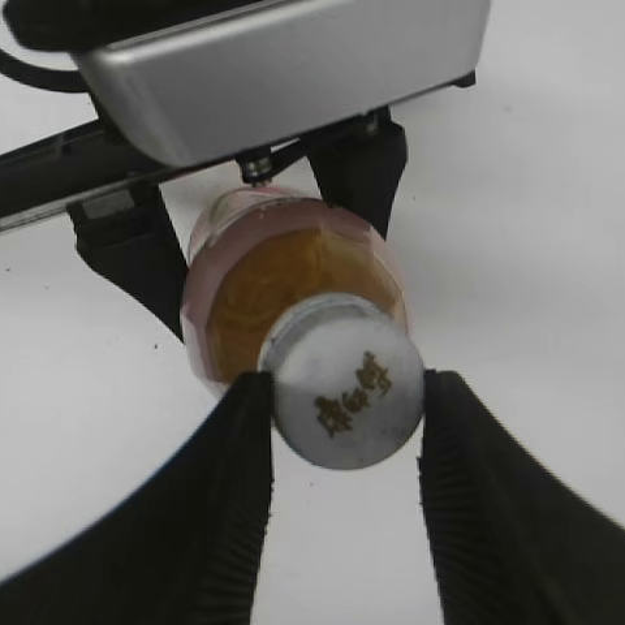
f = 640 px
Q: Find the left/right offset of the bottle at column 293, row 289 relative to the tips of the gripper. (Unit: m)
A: Should be 0.010 metres to the left.
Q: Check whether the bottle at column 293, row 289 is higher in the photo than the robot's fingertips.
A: Yes.
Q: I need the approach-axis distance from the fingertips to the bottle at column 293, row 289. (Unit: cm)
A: About 1.2 centimetres along the axis.
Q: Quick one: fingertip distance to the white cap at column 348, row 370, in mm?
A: roughly 28 millimetres
